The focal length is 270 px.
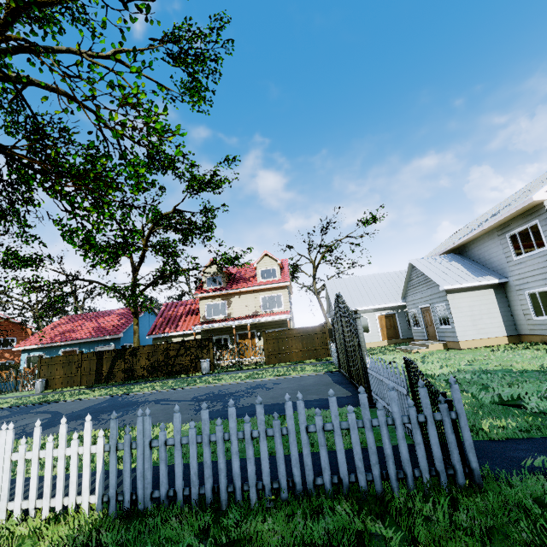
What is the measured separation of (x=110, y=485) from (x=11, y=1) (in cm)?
914

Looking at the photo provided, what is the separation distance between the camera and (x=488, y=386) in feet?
24.2

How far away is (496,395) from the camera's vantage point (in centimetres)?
643

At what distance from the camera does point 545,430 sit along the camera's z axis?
4367mm

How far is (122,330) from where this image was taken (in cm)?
2552

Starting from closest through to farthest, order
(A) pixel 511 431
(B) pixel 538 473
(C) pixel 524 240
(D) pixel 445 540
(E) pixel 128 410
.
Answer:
(D) pixel 445 540 → (B) pixel 538 473 → (A) pixel 511 431 → (E) pixel 128 410 → (C) pixel 524 240

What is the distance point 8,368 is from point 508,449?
45.3 metres

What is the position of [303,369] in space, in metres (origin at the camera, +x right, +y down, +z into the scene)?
(1.72, 5.44, 15.47)

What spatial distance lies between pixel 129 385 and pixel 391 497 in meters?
18.4

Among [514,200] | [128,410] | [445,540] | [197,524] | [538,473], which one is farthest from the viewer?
[514,200]

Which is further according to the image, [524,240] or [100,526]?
[524,240]

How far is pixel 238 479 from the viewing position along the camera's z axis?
3.38 meters

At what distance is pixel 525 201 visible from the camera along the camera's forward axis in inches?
477

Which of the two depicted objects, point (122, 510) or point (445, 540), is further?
point (122, 510)

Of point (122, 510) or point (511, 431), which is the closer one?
point (122, 510)

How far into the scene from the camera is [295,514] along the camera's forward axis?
3.08 m

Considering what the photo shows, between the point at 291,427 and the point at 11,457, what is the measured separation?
3863 mm

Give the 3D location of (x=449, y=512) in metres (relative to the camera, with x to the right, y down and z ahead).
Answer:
(1.70, 2.30, 2.63)

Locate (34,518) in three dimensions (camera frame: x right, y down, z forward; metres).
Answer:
(-3.09, 3.17, 3.54)

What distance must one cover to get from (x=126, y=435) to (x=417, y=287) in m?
19.1

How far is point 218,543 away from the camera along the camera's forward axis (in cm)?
272

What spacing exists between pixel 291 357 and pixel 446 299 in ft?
33.3

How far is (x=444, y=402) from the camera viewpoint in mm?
3457
